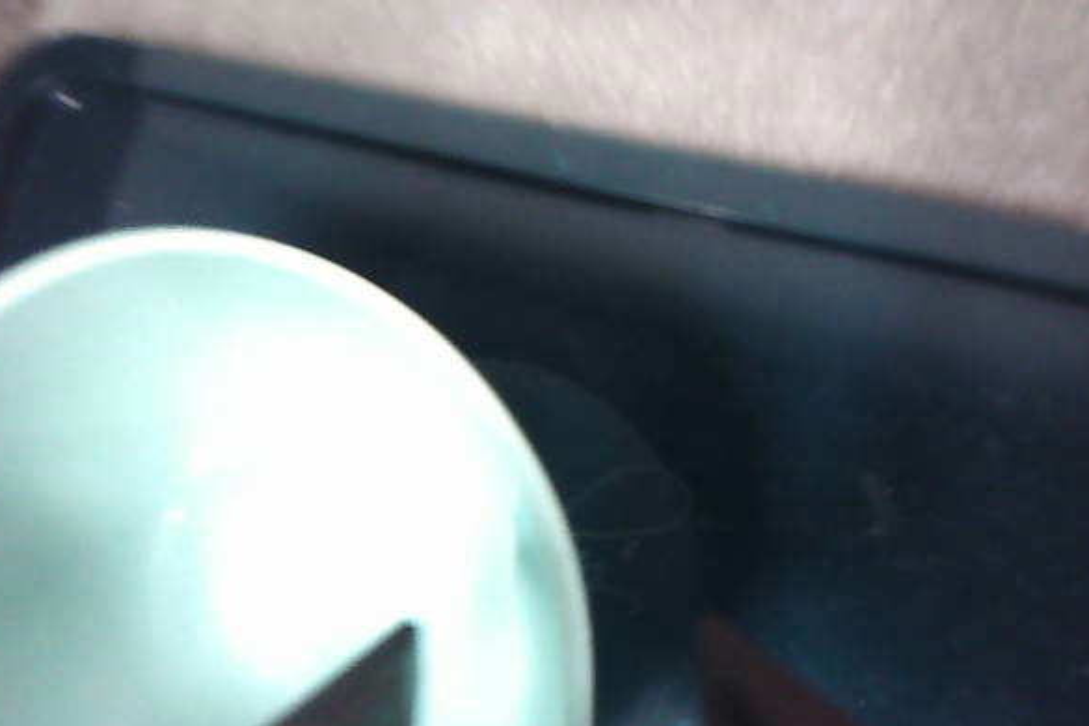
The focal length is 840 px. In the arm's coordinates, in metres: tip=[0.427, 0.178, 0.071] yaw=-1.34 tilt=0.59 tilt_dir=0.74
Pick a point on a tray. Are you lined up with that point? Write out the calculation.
Tray: pixel (836, 449)
Where the gripper would land: (561, 645)
Gap right in the image ~ 0.039 m
Gap up in the image ~ 0.032 m
Image right, in the arm's axes = (cos(yaw), sin(yaw)) = (cos(-1.34), sin(-1.34)) = (0.229, -0.973)
Image up, in the arm's axes = (-sin(yaw), cos(yaw)) = (0.973, 0.229)
Move = gap right * image right + gap up * image up = 0.039 * (0.229, -0.973) + 0.032 * (0.973, 0.229) = (0.040, -0.031) m
Goal = tip + move = (0.427, 0.178) + (0.040, -0.031) = (0.467, 0.147) m
Length of the move = sqrt(0.040**2 + (-0.031)**2) = 0.051 m
Lined up (within 0.02 m)? 0.051 >= 0.02, so no
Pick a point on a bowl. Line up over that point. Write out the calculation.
Bowl: pixel (222, 559)
Where the gripper would land: (561, 645)
Gap right in the image ~ -0.075 m
Gap up in the image ~ 0.012 m
Image right, in the arm's axes = (cos(yaw), sin(yaw)) = (cos(-1.34), sin(-1.34)) = (0.229, -0.973)
Image up, in the arm's axes = (-sin(yaw), cos(yaw)) = (0.973, 0.229)
Move = gap right * image right + gap up * image up = -0.075 * (0.229, -0.973) + 0.012 * (0.973, 0.229) = (-0.005, 0.076) m
Goal = tip + move = (0.427, 0.178) + (-0.005, 0.076) = (0.422, 0.254) m
Length of the move = sqrt((-0.005)**2 + 0.076**2) = 0.076 m
Lined up already (within 0.02 m)? 0.076 >= 0.02, so no
